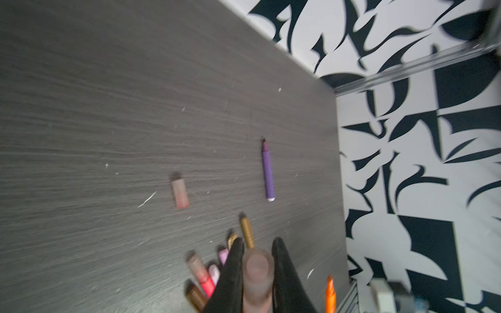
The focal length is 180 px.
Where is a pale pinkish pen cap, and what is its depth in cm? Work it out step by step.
Position in the image: (178, 184)
Endpoints: (177, 179), (183, 208)
Apparent size = sqrt((183 - 177)^2 + (208 - 179)^2) = 30 px
Physical size ≈ 3.8 cm
Depth = focal length * physical size / apparent size = 180 * 3.8 / 30 = 22.8 cm
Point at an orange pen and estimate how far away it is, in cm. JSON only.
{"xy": [329, 291], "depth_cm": 28.2}
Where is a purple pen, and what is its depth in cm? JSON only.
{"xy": [267, 158], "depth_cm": 36.8}
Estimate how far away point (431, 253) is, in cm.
55.7
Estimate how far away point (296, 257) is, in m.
0.43
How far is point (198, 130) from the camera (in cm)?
27.7
